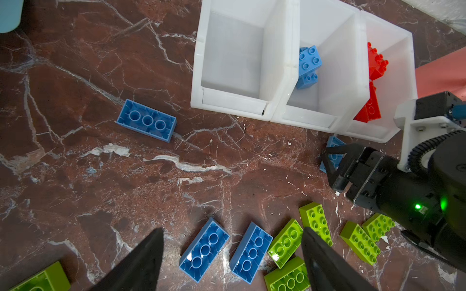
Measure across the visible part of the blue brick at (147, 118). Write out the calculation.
Actual size ≈ 3.3 cm
Edges: (142, 133), (151, 108)
Size in the image = √((151 - 142)² + (133 - 108)²) = 27 px
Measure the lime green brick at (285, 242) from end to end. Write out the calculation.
Actual size ≈ 6.5 cm
Edges: (272, 259), (300, 225)
Size in the image = √((300 - 272)² + (259 - 225)²) = 44 px
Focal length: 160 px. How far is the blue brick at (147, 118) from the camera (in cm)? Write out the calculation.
Distance from the camera = focal length × actual size / size in the image = 160 × 3.3 / 27 = 19.6 cm
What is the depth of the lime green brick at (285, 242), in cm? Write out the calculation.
Distance from the camera = focal length × actual size / size in the image = 160 × 6.5 / 44 = 23.6 cm
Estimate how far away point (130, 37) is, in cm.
24.0
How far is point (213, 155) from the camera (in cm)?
25.1
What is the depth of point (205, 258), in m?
0.21
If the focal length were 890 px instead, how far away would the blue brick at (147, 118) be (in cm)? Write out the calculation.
Distance from the camera = focal length × actual size / size in the image = 890 × 3.3 / 27 = 108.8 cm
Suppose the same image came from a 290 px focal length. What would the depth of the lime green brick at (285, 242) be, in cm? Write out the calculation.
Distance from the camera = focal length × actual size / size in the image = 290 × 6.5 / 44 = 42.8 cm
